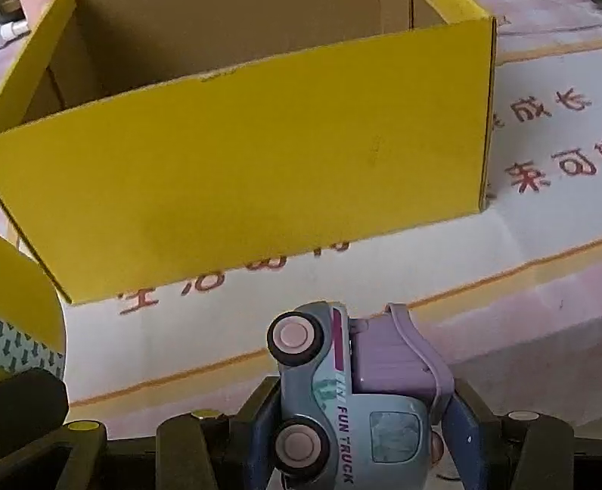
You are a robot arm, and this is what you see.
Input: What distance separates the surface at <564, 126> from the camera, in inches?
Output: 14 in
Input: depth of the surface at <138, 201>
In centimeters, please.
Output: 27 cm
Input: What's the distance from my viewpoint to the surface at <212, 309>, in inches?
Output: 12 in
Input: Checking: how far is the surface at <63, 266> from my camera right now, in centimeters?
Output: 29 cm
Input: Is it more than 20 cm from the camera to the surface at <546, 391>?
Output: yes
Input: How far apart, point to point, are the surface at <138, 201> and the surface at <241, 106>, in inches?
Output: 3 in
